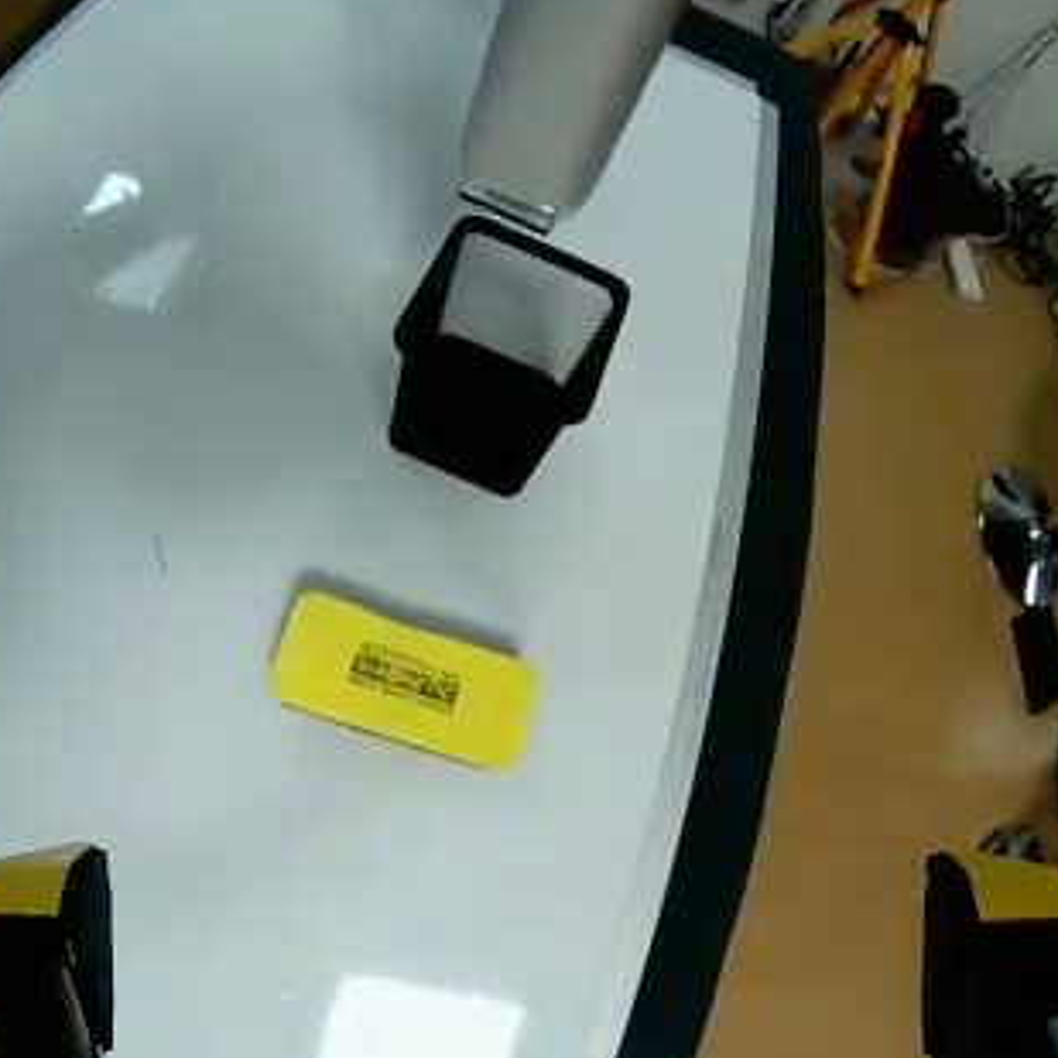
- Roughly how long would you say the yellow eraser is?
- 0.108 meters.
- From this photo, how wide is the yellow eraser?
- 0.048 meters.
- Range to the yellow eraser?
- 0.295 meters.
